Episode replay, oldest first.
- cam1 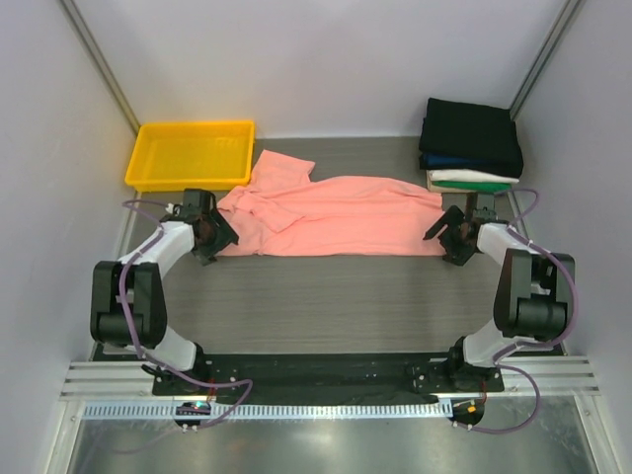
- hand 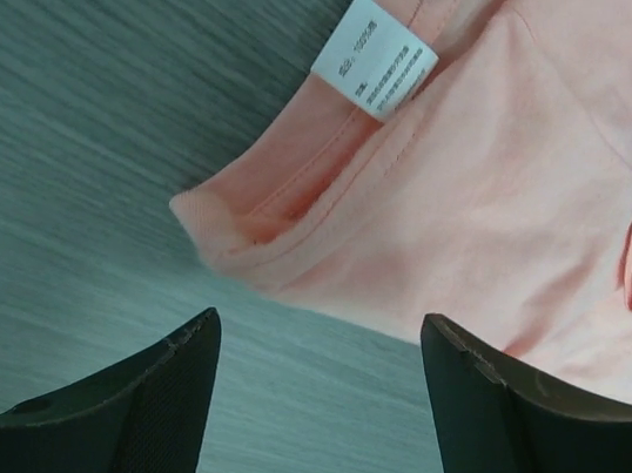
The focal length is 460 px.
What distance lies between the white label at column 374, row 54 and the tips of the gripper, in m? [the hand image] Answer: About 0.082 meters.
